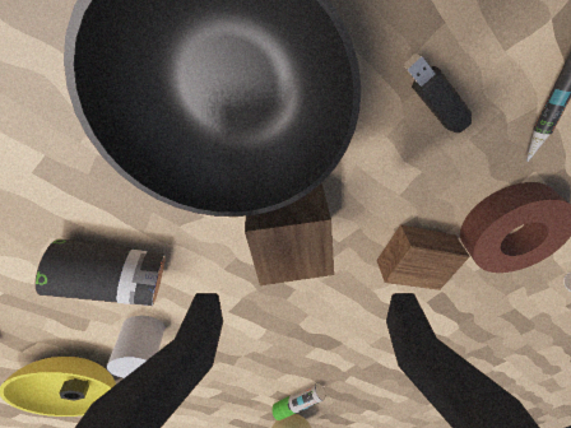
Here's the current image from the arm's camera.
camera-to-surface at [258, 317] distance	28.2 centimeters
depth of the cube @ [292, 241]	16.5 centimeters
the battery @ [100, 273] distance to camera	19.4 centimeters
dist the block @ [421, 257] to the cube @ [292, 241]	9.9 centimeters
